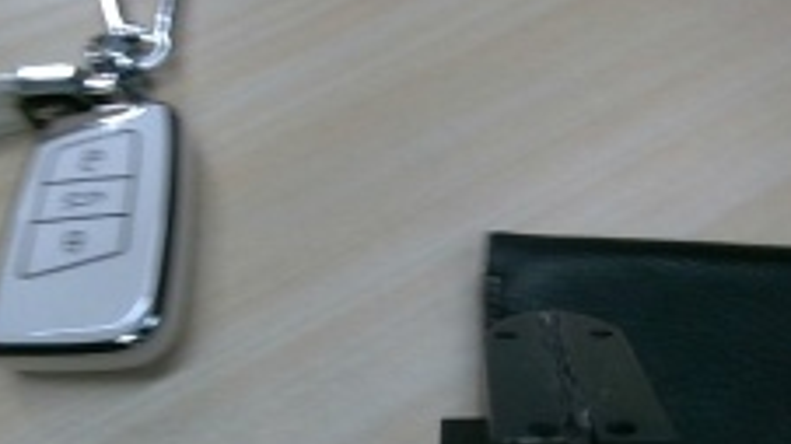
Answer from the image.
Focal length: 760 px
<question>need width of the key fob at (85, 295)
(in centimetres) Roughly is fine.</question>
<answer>4 centimetres</answer>
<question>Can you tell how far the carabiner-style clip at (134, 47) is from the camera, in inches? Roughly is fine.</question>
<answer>8 inches</answer>
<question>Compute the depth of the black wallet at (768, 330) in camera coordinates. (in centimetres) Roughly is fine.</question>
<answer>17 centimetres</answer>
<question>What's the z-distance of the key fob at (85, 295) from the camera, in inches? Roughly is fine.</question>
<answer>6 inches</answer>
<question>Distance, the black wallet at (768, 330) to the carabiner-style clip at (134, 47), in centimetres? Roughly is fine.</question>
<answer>18 centimetres</answer>
